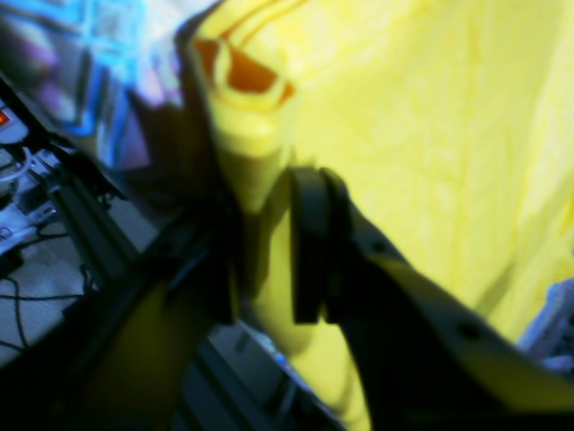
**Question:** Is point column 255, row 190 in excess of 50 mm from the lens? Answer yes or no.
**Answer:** Yes.

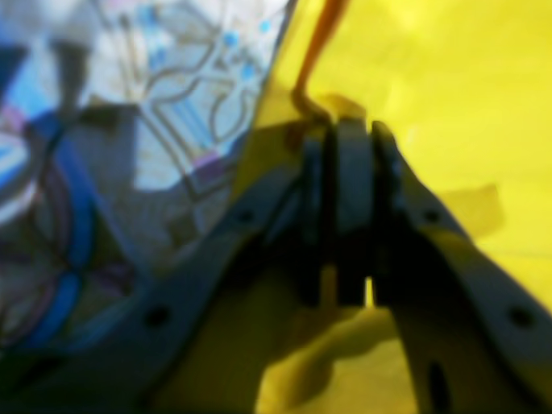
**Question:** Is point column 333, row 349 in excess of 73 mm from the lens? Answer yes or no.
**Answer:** Yes.

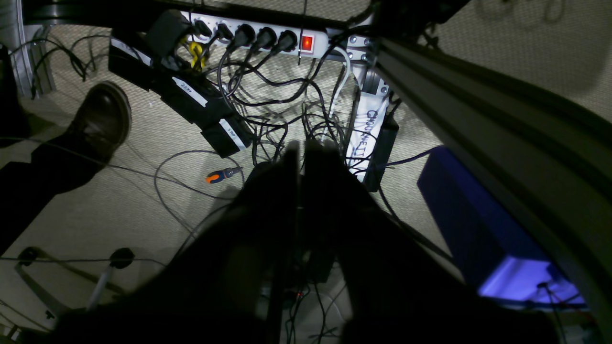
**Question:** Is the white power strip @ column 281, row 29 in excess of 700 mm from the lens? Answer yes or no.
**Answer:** No.

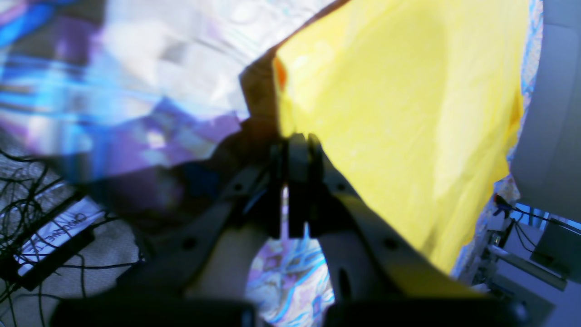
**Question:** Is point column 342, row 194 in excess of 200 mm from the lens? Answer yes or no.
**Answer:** No.

